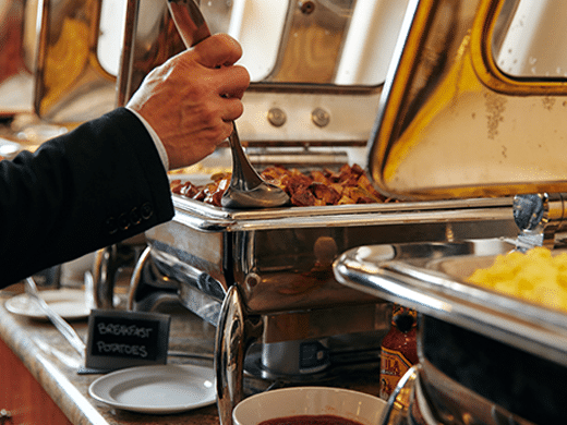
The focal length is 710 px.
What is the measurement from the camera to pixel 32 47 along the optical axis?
13.1 feet

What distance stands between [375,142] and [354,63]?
115 cm

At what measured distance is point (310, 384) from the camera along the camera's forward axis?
3.90ft

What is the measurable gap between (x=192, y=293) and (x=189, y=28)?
1.51ft

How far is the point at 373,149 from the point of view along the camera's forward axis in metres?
0.73

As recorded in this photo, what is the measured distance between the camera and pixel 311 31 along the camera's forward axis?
1774 millimetres

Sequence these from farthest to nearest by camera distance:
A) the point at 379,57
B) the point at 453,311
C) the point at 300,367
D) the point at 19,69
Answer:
1. the point at 19,69
2. the point at 379,57
3. the point at 300,367
4. the point at 453,311

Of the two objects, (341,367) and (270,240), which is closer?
(270,240)

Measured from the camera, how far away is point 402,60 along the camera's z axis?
737mm

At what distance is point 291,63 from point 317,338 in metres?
0.90

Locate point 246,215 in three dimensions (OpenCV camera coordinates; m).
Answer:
(-0.05, 0.00, 0.93)

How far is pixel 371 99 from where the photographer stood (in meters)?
1.84

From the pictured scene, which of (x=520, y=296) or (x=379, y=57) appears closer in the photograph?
(x=520, y=296)

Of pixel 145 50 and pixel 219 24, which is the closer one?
pixel 145 50

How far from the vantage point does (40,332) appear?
1.60 meters

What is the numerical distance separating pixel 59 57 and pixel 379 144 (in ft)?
5.82

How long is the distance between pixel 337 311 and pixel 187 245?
0.82ft

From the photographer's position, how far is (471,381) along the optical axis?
19.5 inches

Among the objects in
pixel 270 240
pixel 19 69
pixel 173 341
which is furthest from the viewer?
pixel 19 69

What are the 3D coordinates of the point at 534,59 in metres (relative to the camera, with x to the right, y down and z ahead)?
(0.30, -0.18, 0.83)

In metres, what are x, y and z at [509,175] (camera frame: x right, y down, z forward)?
(0.25, -0.04, 0.77)

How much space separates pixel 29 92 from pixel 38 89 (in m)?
1.88

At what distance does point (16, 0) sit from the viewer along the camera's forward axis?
372 centimetres
